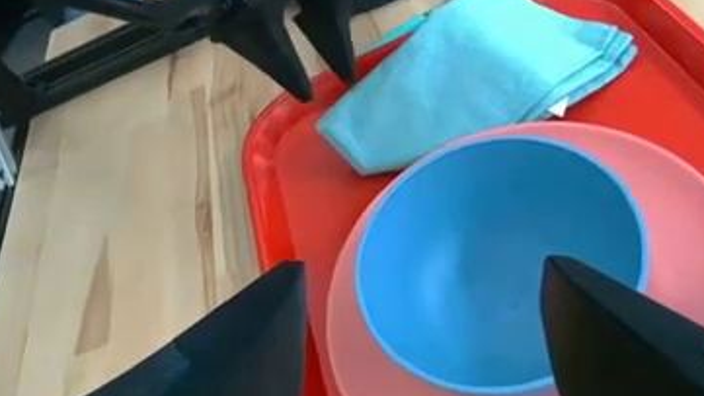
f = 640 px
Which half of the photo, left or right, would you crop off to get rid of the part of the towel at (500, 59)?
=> right
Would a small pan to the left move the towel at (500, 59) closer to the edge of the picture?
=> yes
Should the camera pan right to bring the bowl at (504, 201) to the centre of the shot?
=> yes
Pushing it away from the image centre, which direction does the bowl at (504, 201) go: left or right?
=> right
